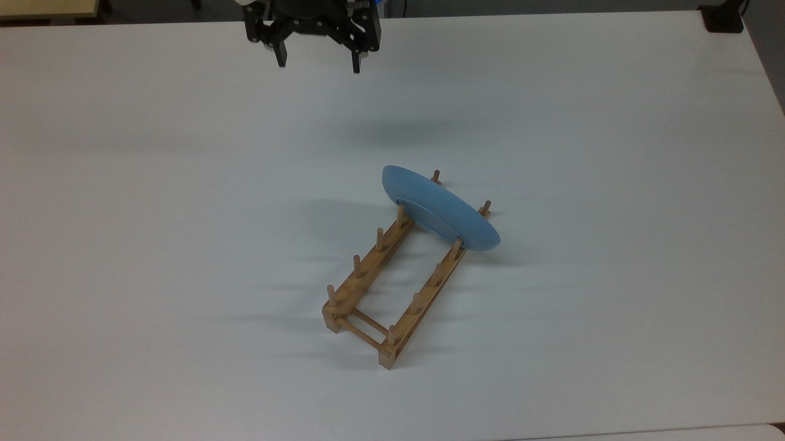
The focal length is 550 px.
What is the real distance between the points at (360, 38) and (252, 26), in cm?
12.2
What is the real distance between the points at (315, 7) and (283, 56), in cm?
13.7
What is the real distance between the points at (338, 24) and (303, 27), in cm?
4.0
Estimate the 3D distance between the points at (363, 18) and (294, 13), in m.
0.075
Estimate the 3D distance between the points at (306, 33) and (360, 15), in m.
0.072
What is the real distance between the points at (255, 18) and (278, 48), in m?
0.051
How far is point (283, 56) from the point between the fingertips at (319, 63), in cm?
4.4
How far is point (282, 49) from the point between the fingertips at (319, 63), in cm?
4.7
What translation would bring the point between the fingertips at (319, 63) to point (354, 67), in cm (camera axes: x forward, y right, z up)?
-1.7, 4.5, -0.9
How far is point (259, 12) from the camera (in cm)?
59.7
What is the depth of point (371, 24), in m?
0.592
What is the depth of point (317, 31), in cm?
61.2
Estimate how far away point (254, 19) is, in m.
0.602
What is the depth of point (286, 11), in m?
0.556
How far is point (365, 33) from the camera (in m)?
0.607
